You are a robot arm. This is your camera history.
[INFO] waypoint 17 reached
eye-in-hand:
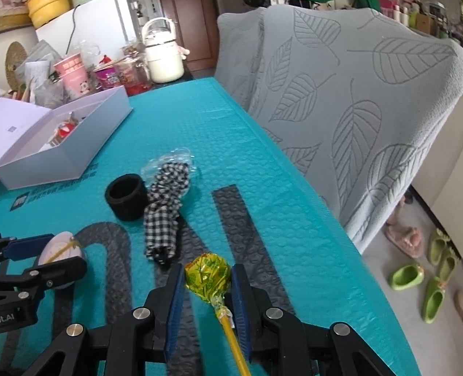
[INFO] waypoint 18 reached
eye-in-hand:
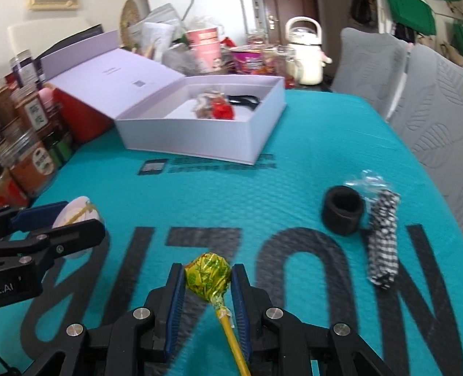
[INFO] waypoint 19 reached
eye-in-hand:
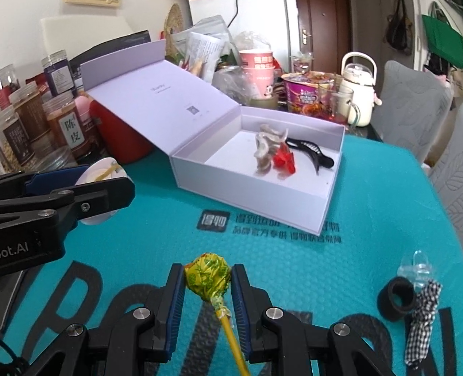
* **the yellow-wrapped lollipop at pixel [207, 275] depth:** 10.4 centimetres
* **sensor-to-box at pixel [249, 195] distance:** 28.0 centimetres
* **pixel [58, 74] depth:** 30.5 centimetres
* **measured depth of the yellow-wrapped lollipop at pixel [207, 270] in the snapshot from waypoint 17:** 10.7 centimetres
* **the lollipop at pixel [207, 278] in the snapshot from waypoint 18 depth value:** 10.5 centimetres
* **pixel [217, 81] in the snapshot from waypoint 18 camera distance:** 44.2 centimetres
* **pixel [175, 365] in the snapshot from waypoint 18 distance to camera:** 11.5 centimetres
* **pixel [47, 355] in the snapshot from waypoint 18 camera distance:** 3.7 centimetres
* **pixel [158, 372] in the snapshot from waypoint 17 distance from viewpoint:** 9.6 centimetres
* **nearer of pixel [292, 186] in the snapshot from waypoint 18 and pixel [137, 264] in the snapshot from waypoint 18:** pixel [137, 264] in the snapshot from waypoint 18
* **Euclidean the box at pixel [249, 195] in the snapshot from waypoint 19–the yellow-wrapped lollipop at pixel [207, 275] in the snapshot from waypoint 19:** 18.1 centimetres
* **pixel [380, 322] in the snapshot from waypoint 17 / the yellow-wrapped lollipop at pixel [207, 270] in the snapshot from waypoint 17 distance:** 11.1 centimetres
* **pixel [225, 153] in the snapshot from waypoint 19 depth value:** 41.1 centimetres
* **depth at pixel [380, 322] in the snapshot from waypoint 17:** 9.5 centimetres
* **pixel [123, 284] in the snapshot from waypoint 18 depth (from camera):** 16.5 centimetres
